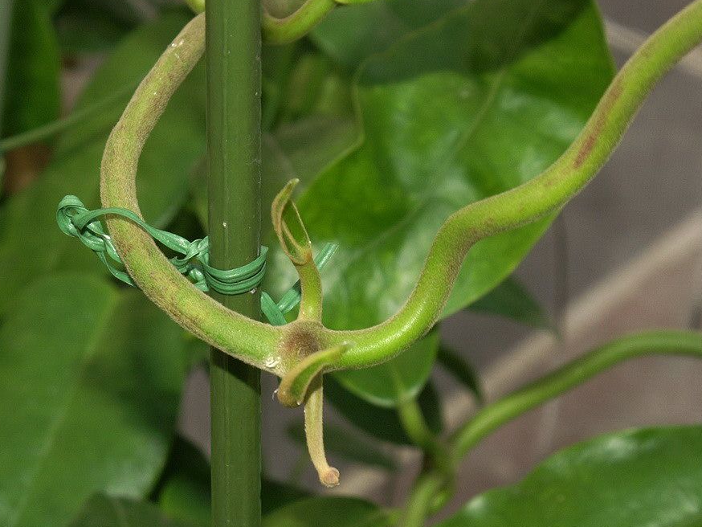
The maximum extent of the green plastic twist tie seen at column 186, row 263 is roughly 5 cm.
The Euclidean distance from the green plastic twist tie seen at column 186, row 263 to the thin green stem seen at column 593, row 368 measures 18 cm.
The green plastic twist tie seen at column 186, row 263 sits 28 cm from the camera.
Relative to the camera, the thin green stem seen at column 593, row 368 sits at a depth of 43 cm.
